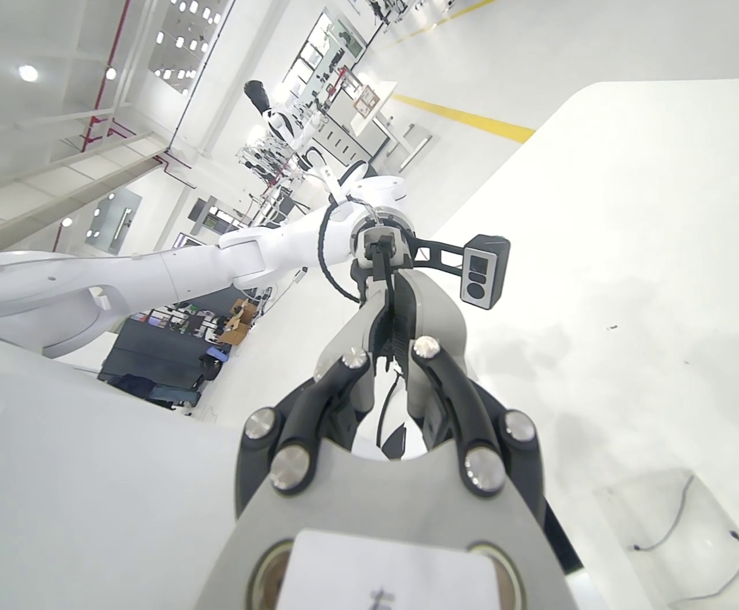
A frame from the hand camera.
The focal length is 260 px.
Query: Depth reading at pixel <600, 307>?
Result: It's roughly 0.38 metres from the lens.
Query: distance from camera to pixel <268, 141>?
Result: Roughly 5.50 metres from the viewpoint.
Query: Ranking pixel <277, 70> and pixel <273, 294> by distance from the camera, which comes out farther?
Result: Pixel <277, 70>, it's more distant.
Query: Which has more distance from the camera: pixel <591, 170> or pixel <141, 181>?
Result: It's pixel <141, 181>.
